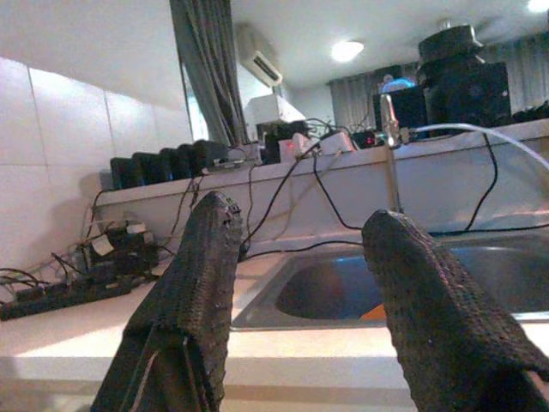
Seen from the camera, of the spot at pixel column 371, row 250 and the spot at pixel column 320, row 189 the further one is the spot at pixel column 320, row 189.
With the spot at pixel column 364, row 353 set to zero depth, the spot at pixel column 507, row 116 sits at 41 centimeters.
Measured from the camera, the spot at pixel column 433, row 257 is 7 centimeters away.
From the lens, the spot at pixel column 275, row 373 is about 37 centimeters away.
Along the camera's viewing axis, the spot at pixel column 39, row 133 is 93 centimeters out.
